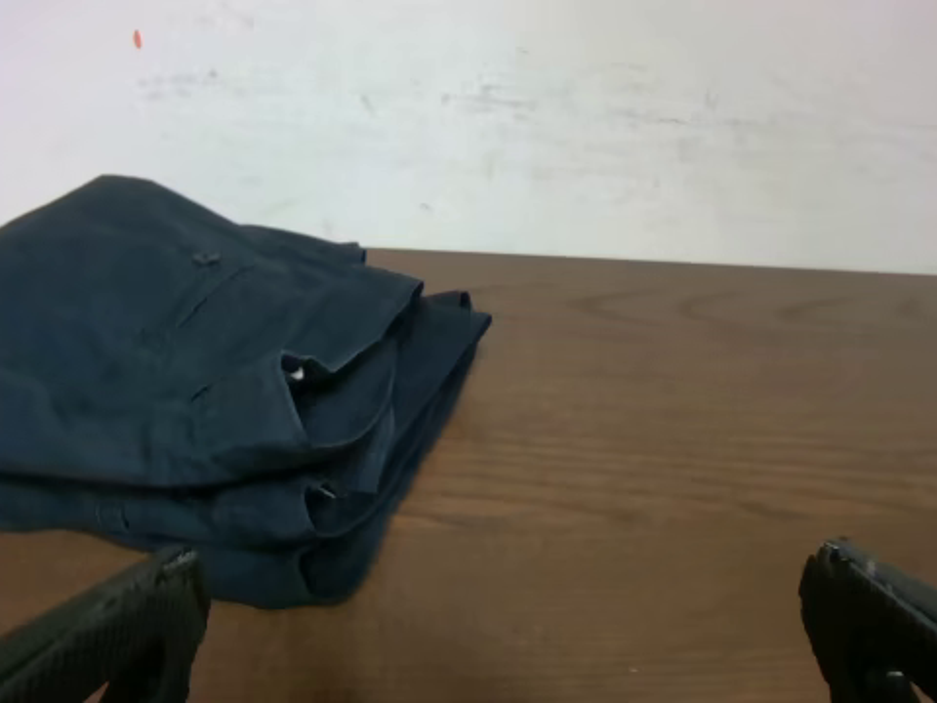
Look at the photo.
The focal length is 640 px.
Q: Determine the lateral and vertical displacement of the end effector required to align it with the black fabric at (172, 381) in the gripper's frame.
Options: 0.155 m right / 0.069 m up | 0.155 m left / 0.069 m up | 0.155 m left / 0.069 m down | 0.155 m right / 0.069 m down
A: 0.155 m left / 0.069 m down
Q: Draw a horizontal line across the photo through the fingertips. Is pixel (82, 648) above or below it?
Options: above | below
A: below
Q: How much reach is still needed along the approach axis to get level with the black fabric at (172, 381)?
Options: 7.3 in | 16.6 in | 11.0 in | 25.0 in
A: 7.3 in
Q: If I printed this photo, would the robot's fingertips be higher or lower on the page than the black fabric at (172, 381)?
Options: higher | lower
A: lower
